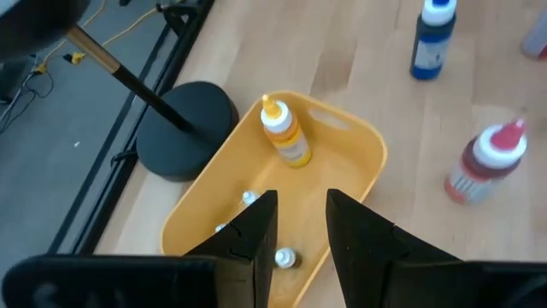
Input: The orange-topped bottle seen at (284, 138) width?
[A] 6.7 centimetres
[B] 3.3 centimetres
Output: B
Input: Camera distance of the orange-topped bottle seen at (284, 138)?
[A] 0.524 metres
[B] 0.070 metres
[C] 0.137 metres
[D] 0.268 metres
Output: D
